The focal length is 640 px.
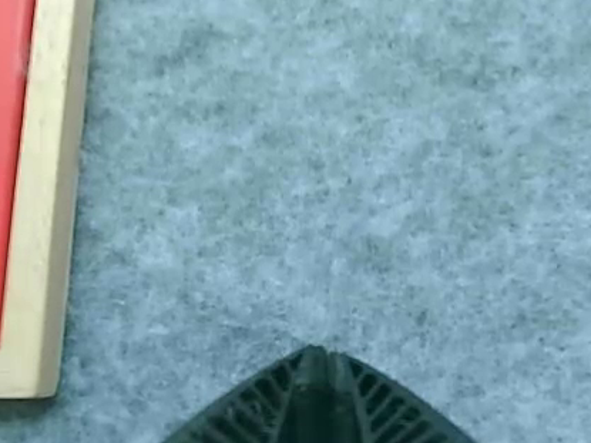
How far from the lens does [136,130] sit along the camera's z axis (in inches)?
6.27

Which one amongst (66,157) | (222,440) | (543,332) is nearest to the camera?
(222,440)

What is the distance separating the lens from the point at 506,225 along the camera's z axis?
0.455 feet

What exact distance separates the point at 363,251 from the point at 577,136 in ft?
0.180

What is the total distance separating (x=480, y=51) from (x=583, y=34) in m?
0.024

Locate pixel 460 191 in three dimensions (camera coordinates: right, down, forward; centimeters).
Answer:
(3.7, -0.7, 14.2)

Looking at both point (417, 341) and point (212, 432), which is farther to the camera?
point (417, 341)

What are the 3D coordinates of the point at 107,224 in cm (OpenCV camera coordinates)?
(-4.3, 0.1, 15.5)

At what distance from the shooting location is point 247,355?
0.469 ft

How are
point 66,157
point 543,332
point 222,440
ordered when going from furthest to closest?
point 66,157
point 543,332
point 222,440

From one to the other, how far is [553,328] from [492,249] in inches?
0.84

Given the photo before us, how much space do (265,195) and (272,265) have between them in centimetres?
1.6

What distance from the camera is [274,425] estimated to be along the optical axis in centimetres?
10.3

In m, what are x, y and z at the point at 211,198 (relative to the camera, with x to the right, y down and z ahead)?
(-0.019, -0.005, 0.152)

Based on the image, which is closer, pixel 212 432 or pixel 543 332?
pixel 212 432

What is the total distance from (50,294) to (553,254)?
110mm

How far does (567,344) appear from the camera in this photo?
131mm

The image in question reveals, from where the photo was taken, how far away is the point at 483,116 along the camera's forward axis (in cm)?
14.5

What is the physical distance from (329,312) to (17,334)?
6.6cm

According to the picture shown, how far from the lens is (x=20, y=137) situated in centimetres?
15.3

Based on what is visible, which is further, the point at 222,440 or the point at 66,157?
the point at 66,157

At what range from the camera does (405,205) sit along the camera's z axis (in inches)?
5.65

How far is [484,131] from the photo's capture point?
0.144m
